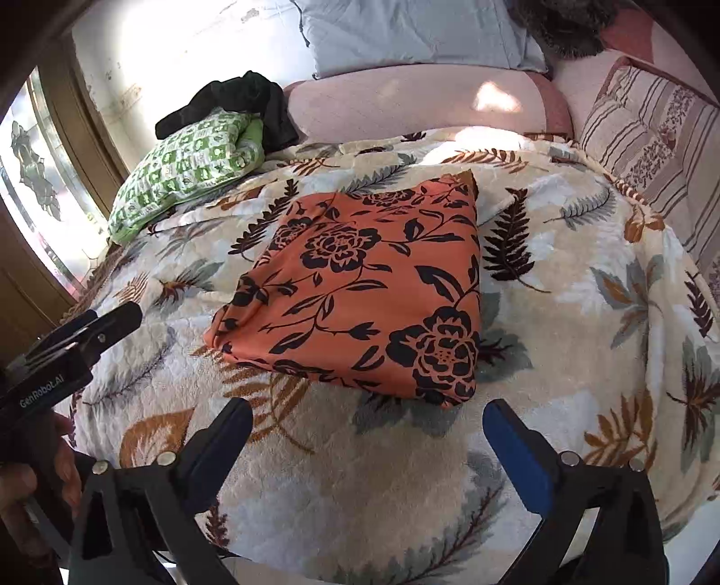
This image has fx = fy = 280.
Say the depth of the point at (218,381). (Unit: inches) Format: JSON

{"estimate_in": 9.9}

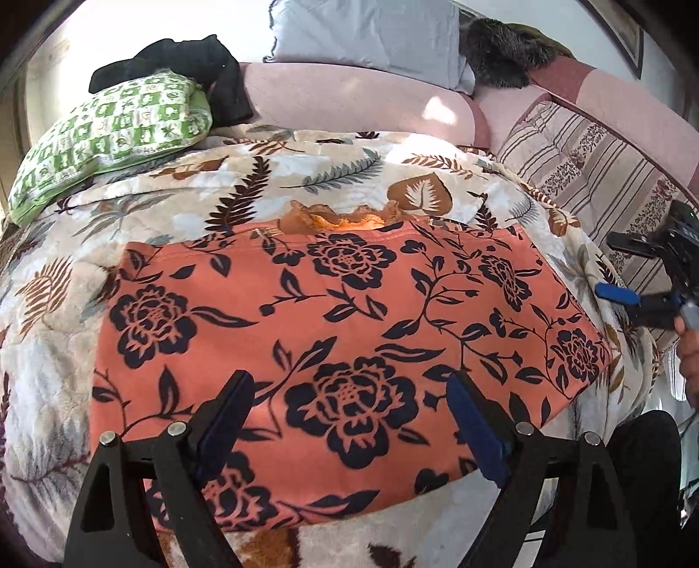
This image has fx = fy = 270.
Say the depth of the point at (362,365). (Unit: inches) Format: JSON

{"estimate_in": 6.6}

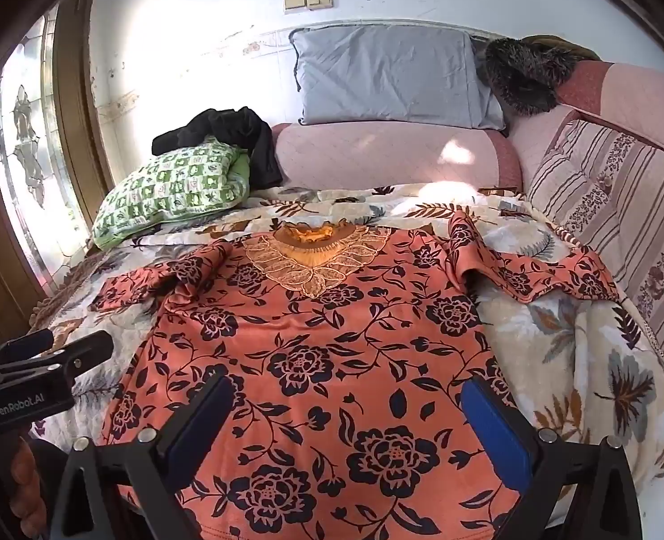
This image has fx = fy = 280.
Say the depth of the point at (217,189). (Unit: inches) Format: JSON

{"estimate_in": 24.4}

